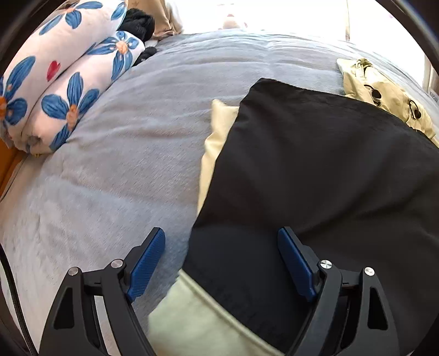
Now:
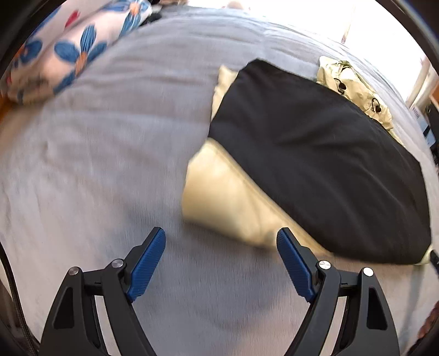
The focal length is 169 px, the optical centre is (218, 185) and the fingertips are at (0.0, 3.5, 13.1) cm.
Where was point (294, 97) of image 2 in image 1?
[325, 131]
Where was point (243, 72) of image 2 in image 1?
[245, 105]
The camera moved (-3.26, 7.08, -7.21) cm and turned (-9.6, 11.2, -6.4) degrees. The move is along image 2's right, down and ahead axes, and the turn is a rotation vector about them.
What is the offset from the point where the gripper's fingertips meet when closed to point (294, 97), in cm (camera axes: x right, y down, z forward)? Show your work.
Match in image 1: (325, 131)
Lens distortion: too large to triangulate
Depth by eye ≈ 21.4 cm
Right of the camera ≈ 11.7 cm
Down from the camera ≈ -13.5 cm
Offset = (right, down, depth) - fingertips = (11.7, -13.5, 21.4) - (0.0, 3.5, 13.1) = (11.7, -17.0, 8.3) cm
Would closing now pinch that exact spot? no
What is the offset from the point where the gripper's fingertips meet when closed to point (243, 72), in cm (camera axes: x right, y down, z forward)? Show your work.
Match in image 1: (245, 105)
Lens distortion: too large to triangulate
Depth by eye ≈ 22.8 cm
Right of the camera ≈ 4.2 cm
Down from the camera ≈ -18.5 cm
Offset = (right, down, depth) - fingertips = (4.2, -18.5, 22.8) - (0.0, 3.5, 13.1) = (4.2, -22.0, 9.7) cm
Would closing now pinch that exact spot? no
